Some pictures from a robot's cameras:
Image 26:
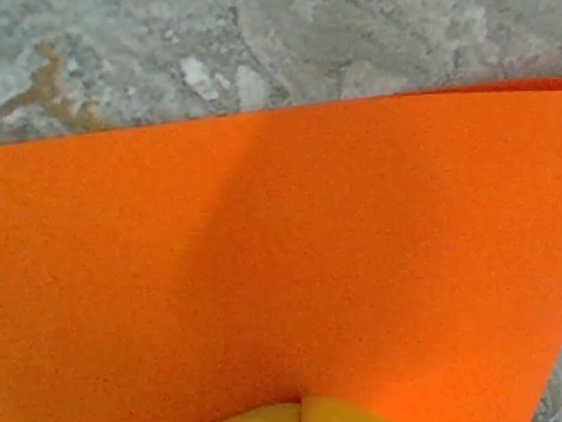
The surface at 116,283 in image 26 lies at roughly 0.066 m from the camera.
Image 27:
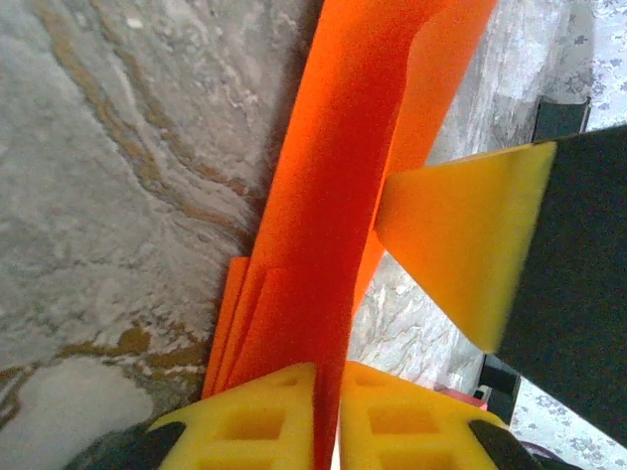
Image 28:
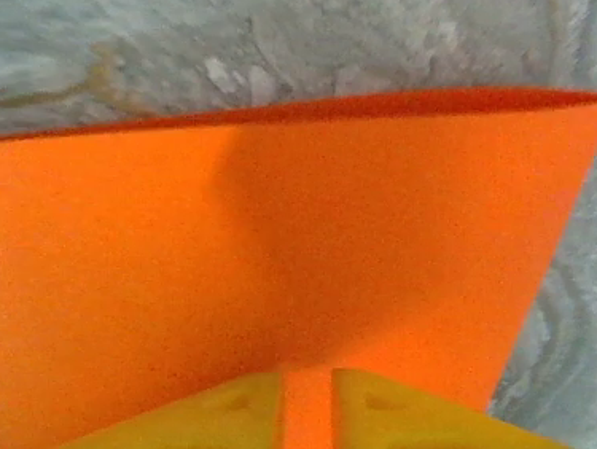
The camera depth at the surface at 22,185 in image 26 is 0.056 m.
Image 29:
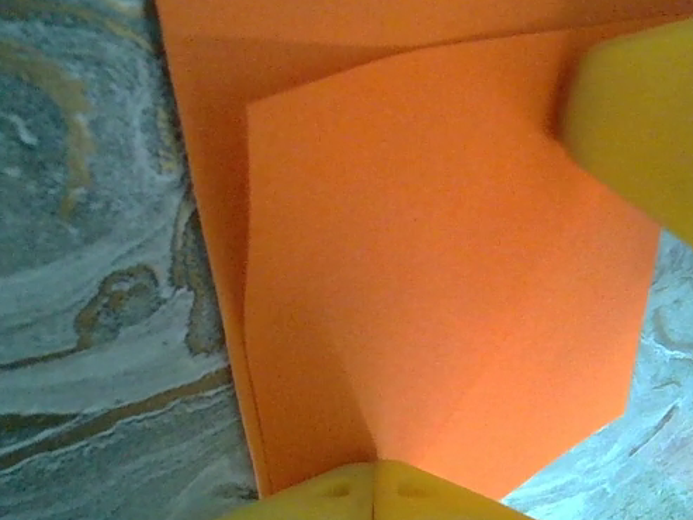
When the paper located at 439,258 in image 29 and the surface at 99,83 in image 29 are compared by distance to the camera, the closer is the surface at 99,83 in image 29.
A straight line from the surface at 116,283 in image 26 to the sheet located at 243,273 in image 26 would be 0.014 m long.
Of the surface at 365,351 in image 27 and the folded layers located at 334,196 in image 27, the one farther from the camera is the surface at 365,351 in image 27.
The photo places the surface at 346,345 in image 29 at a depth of 0.077 m.
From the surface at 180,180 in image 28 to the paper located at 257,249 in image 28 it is 0.016 m.
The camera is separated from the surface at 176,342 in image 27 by 0.066 m.
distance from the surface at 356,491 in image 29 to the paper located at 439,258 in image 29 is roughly 0.035 m
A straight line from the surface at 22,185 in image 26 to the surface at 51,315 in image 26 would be 0.014 m long.
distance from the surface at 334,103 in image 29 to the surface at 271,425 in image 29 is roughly 0.043 m
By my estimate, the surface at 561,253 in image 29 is 0.099 m from the camera.
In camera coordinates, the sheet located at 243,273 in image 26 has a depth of 0.074 m.
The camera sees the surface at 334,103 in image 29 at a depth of 0.064 m.
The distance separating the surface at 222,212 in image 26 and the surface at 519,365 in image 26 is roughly 0.071 m.
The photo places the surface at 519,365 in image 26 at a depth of 0.114 m.
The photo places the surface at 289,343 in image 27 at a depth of 0.083 m.
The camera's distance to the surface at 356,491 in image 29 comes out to 0.076 m.
